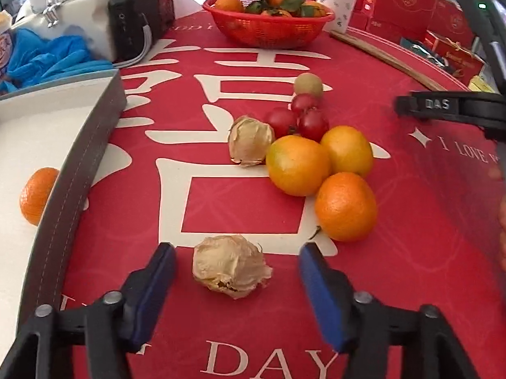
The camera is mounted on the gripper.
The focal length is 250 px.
[request] Once the image is turned upside down by a half-turn rotation, is the kiwi on the left or right of the black radio?
[reply] left
[request] If the image were flipped only top to bottom, which side of the black radio would the papery husked fruit near column 230, row 267 be on, right or left?
[reply] right
[request] Suppose someone stood far beyond both objects, looking straight back toward the camera. Which would be farther from them, the papery husked fruit near column 230, row 267 or the kiwi?
[reply] the papery husked fruit
[request] If a cover slid in from the right edge of the image, would the papery husked fruit near column 230, row 267 be hidden before or after the kiwi?
[reply] after
